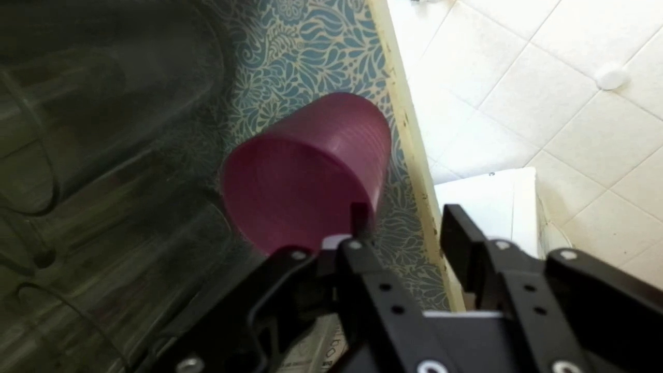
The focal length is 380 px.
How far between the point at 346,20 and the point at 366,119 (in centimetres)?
5.8

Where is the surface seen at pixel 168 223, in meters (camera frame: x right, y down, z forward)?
(-0.129, 0.027, 0.293)

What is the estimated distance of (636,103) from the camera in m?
0.477

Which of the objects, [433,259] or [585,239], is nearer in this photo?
[433,259]

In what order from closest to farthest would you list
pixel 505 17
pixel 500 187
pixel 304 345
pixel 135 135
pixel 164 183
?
pixel 135 135 < pixel 304 345 < pixel 164 183 < pixel 505 17 < pixel 500 187

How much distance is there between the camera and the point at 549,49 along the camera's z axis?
485 mm

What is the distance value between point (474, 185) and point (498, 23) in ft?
0.754

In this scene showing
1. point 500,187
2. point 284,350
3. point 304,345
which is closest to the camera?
point 284,350

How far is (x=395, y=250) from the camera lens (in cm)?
28.1

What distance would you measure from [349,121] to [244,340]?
4.90 inches

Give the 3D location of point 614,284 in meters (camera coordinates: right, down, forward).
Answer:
(0.076, 0.026, 0.104)

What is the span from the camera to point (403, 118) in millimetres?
228

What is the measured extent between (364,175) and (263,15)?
0.131 m

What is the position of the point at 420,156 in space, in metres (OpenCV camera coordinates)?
(0.055, -0.020, 0.243)

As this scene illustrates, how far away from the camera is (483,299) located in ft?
0.417

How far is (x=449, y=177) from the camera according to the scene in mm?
633

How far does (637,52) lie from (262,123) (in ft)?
1.517

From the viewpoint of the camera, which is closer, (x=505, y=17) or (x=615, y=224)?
(x=505, y=17)

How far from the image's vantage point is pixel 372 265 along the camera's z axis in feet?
0.377

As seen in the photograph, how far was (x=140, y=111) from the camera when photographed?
0.207 m

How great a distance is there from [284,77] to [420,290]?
0.185m

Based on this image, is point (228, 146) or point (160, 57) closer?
point (160, 57)

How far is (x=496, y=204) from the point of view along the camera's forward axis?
1.695 ft
